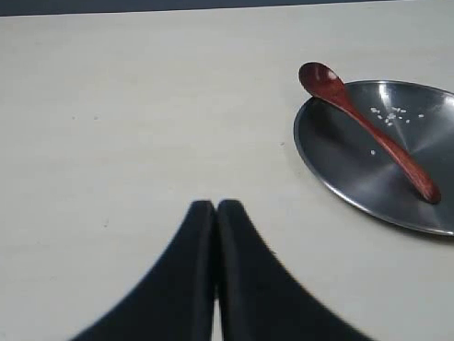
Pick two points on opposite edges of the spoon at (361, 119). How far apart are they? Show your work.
True span ≈ 17.0 cm
Opposite edges: (303, 66), (439, 191)
Apparent span = √((439 − 303)² + (191 − 66)²) = 185 px
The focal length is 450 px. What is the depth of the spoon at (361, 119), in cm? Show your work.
Distance from the camera = focal length × true span / apparent span = 450 × 17.0 / 185 = 41.4 cm
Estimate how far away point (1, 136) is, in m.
0.415
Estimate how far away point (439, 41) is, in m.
0.586
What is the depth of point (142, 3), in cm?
87.1
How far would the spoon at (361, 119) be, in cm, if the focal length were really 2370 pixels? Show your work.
Distance from the camera = focal length × true span / apparent span = 2370 × 17.0 / 185 = 217.8 cm
